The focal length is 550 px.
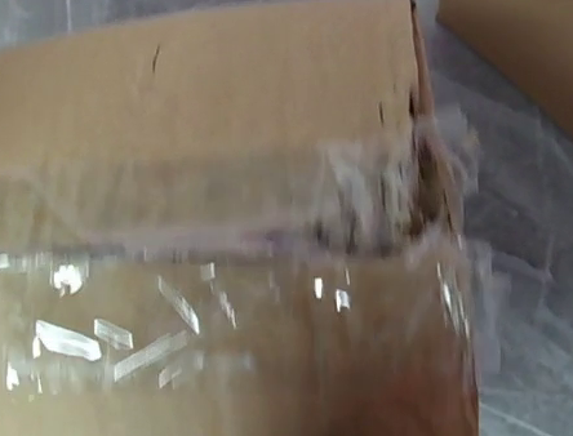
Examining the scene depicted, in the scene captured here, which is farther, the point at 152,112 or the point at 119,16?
the point at 119,16

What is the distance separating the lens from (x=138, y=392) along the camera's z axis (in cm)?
10.8

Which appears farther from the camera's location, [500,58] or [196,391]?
[500,58]

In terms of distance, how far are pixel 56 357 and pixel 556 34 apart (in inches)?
9.07

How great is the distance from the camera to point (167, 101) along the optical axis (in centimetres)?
12.3

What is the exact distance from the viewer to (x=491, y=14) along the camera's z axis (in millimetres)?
250

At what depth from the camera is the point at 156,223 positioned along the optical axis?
0.11m

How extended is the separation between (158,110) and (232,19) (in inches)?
1.18

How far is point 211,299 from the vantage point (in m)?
0.11

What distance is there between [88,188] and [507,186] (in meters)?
0.22

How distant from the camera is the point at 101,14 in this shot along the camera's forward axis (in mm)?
346

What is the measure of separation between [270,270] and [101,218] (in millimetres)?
40

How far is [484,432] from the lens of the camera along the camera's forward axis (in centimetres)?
24.3

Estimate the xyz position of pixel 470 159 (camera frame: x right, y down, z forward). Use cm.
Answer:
(9.8, -3.1, 27.9)

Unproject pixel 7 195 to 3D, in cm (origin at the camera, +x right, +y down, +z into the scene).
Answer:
(-7.0, -0.5, 12.2)

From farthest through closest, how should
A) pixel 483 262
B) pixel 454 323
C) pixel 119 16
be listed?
pixel 119 16
pixel 483 262
pixel 454 323

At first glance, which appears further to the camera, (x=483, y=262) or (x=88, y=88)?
(x=483, y=262)

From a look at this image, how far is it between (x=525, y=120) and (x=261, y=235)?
0.744ft

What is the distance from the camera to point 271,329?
10.5 centimetres

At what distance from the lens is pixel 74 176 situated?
4.74 inches

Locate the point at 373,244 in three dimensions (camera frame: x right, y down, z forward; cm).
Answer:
(1.7, 0.5, 10.5)

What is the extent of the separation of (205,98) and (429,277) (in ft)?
0.21

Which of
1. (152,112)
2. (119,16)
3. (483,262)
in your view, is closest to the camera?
(152,112)
